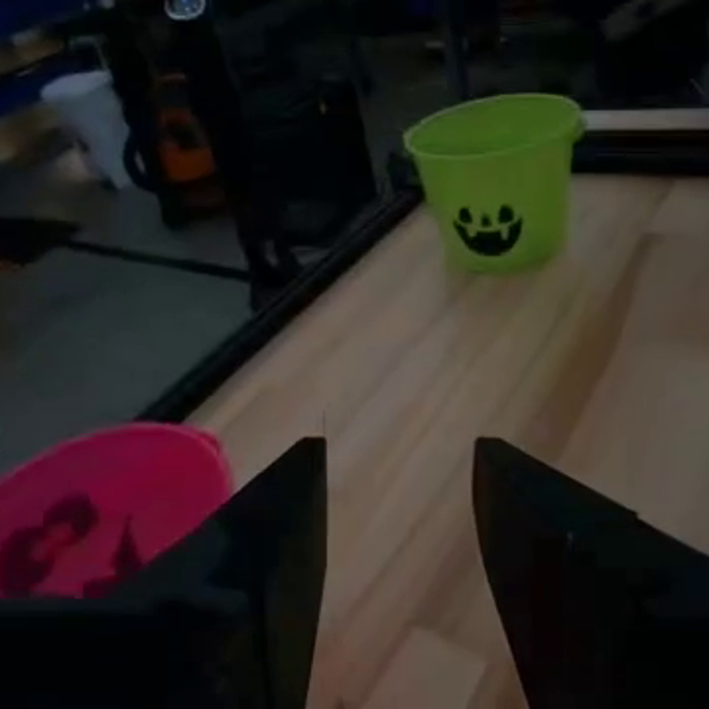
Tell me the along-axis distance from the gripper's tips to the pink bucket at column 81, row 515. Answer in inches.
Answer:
7.7 inches
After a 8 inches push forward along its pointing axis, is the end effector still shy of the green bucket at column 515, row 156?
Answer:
yes
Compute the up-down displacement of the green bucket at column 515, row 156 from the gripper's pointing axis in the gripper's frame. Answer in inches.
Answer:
1.4 inches up
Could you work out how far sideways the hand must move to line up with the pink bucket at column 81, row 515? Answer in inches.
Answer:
6.0 inches to the left
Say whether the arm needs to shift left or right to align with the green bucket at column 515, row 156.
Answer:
right
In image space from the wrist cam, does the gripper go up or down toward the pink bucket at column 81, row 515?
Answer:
down
